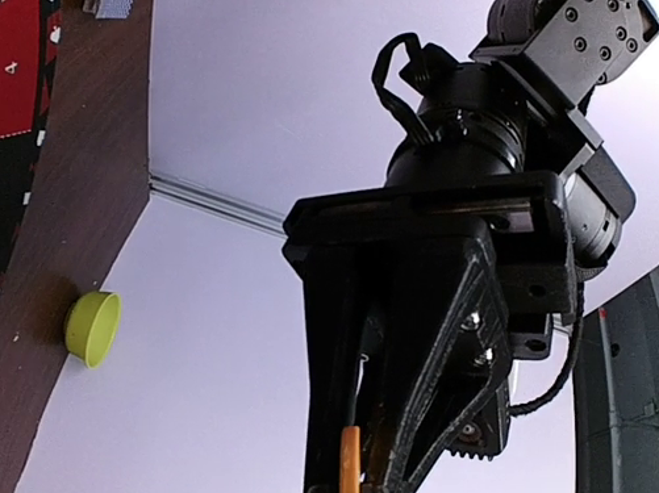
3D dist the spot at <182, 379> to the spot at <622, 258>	31.1in
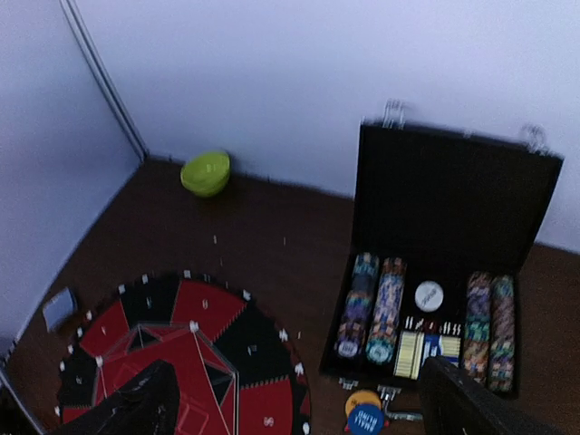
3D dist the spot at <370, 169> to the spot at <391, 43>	7.1in
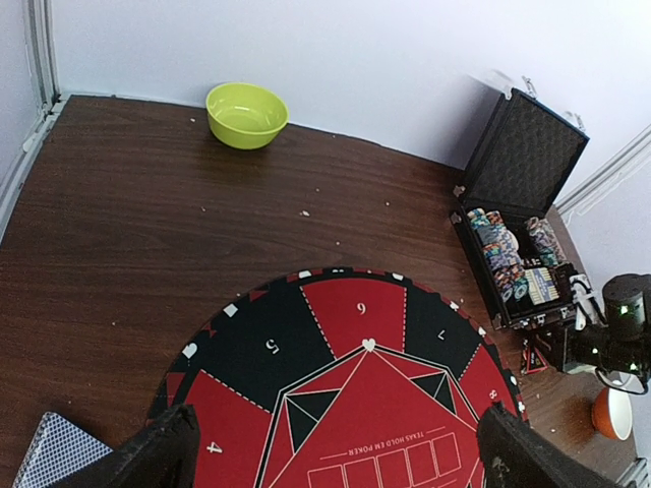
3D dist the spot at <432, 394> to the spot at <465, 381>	2.3in
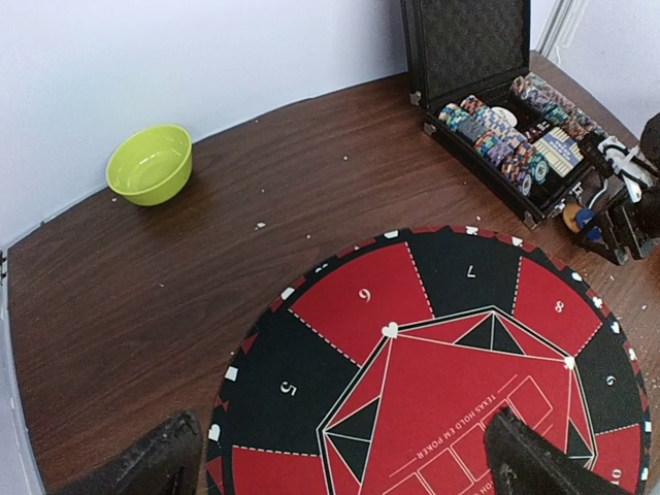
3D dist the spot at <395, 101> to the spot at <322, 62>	4.9in
